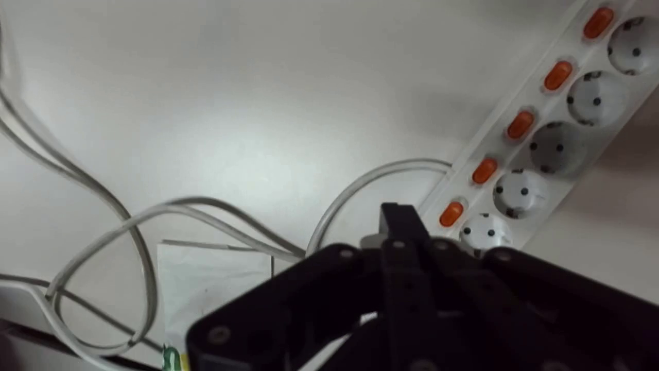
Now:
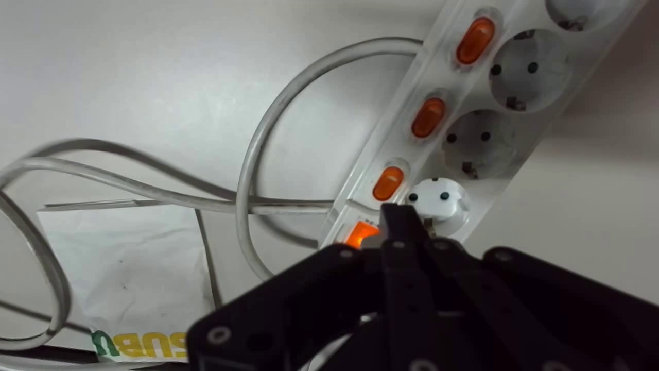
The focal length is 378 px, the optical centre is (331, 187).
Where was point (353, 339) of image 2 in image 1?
on the gripper
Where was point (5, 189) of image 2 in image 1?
[138, 225]
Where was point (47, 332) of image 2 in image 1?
[128, 342]
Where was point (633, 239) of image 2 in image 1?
hidden
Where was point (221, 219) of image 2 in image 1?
hidden
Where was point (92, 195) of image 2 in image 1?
[200, 237]
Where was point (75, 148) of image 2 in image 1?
[200, 202]
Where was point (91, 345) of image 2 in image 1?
[160, 360]
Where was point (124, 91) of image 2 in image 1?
[244, 169]
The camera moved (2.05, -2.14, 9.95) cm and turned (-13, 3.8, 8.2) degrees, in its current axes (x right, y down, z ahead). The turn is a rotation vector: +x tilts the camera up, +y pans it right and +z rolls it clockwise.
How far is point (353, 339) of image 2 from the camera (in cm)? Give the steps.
Same point in image 1: it moves with the camera, so can't triangulate
Depth ≈ 8.8 cm
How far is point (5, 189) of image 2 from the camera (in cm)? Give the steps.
Same point in image 1: (138, 225)
Lens distortion: small
Corrected for the turn = (138, 225) rotated by (13, -3.8, -8.2) degrees = (108, 169)
Shift in x = 108 − 5 = 103 px
Pixels from centre = 108 − 331 = -223 px
Depth = (focal length × move right − pixels from centre × move ahead) / shift = (378 × 2.05 − (-223) × 9.95) / 103 = (774.9 − (-2218.85)) / 103 = 2993.75 / 103 = 29.1 cm
